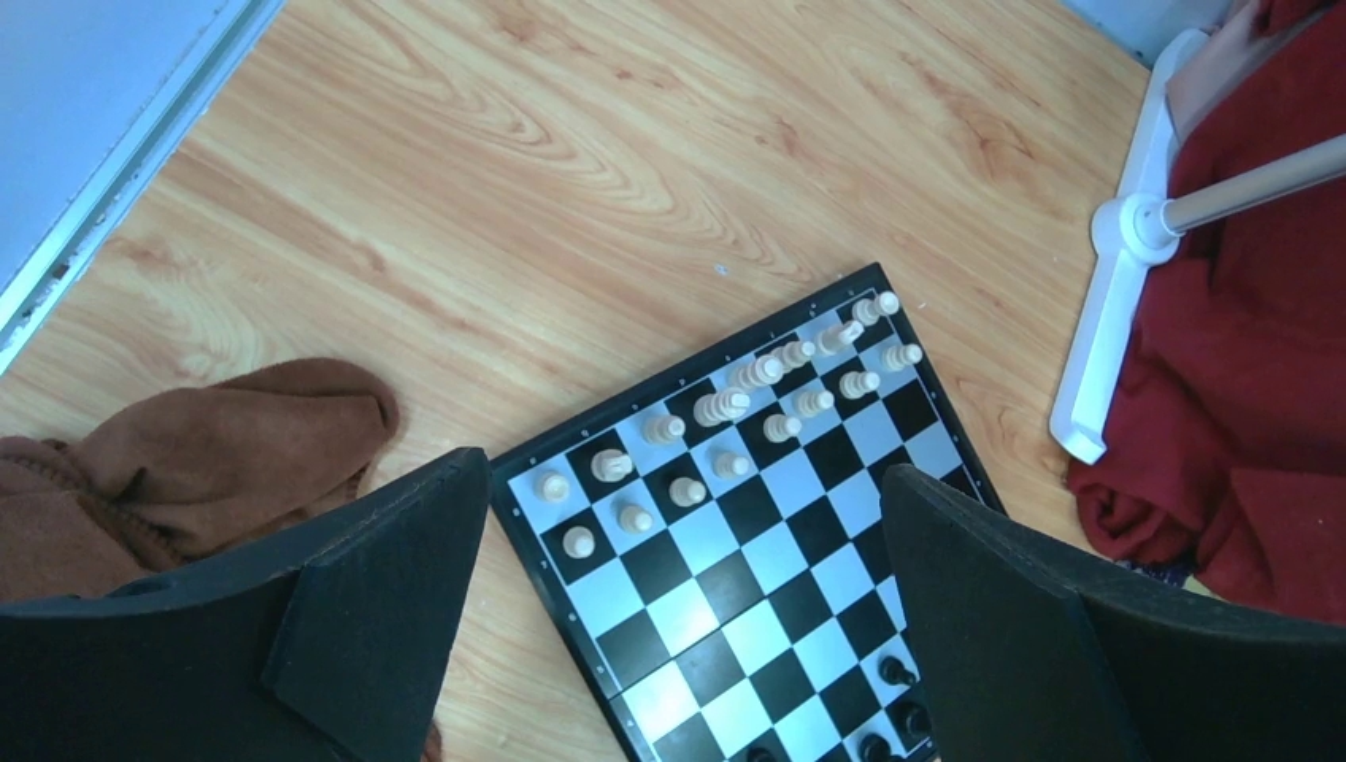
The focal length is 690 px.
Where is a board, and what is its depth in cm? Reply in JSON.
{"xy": [726, 611], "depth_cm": 38.4}
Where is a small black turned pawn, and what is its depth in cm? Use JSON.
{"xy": [894, 673], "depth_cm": 39.7}
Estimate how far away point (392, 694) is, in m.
0.104
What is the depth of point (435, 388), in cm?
37.1
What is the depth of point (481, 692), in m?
0.358
